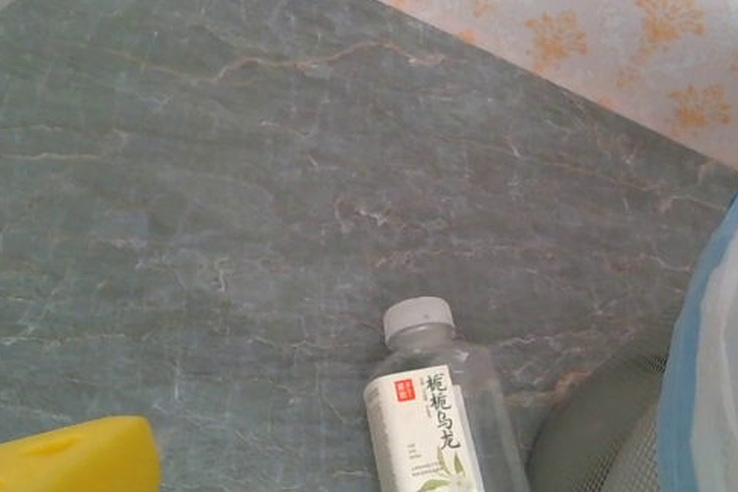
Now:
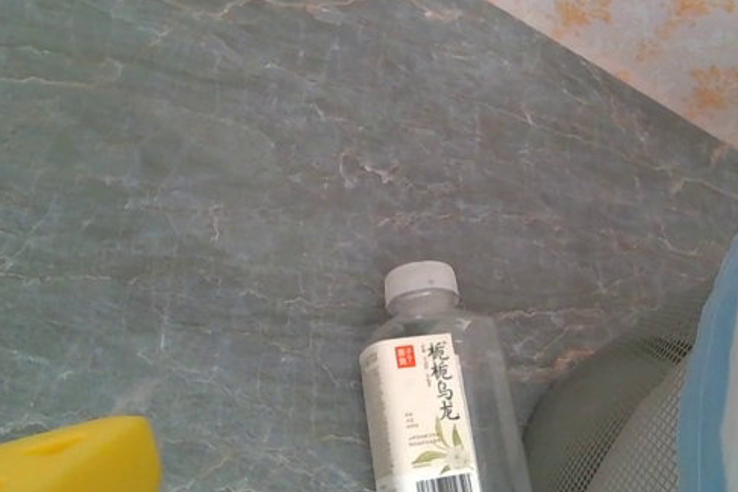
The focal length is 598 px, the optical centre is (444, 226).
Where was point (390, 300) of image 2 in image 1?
[389, 337]
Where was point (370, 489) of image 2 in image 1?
out of view
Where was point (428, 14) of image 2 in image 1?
[412, 61]
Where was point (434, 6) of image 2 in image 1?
[417, 53]
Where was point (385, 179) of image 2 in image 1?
[380, 221]
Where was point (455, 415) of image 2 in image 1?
[456, 443]
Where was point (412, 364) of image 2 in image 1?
[412, 396]
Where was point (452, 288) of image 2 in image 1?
[447, 321]
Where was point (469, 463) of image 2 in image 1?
[471, 489]
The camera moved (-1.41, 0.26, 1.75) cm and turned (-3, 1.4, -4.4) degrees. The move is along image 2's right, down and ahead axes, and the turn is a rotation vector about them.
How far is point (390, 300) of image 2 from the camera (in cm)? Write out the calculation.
In image 1: (389, 337)
Lens distortion: small
With the camera's turn undone = (389, 337) rotated by (3, -1.4, 4.4) degrees = (368, 300)
Shift in x = 368 - 390 = -22 px
Pixels from centre = 368 - 444 = -76 px
Depth = (focal length · move right - pixels from centre · move ahead) / shift = (598 · (-1.41) - (-76) · 1.75) / (-22) = (-843.18 - (-133)) / (-22) = -710.18 / (-22) = 32.3 cm
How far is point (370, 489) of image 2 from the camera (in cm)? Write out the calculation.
In image 1: out of view, so can't triangulate
Depth by eye ≈ 30.0 cm
